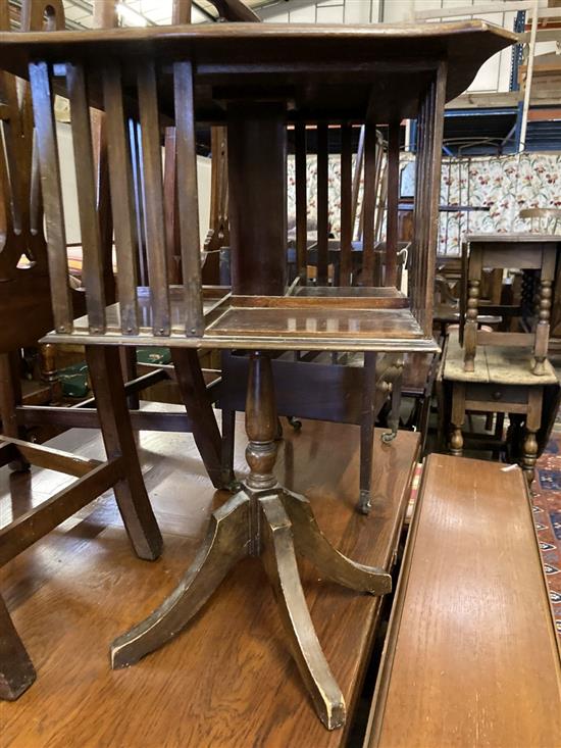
Input: What is the depth value of the wooden slat seen at (188,196)?
Output: Around 0.72 m.
Input: How far apart, point to point, are the spot at pixel (384,528) and the tapered chair leg seen at (299,613)?
Output: Around 0.33 m.
Input: what is distance of the turned wooden pedestal to the camera
Output: Around 0.89 m.
Input: What's the depth to the tapered chair leg seen at (299,613)?
Output: Around 0.83 m.
Input: Where along the depth axis is the spot at pixel (29,617), counting from the camera?
Output: Around 0.92 m.
Input: Give me the difference in range between the spot at pixel (384,528) and the spot at pixel (271,633), the first being farther.
Output: Around 0.23 m.
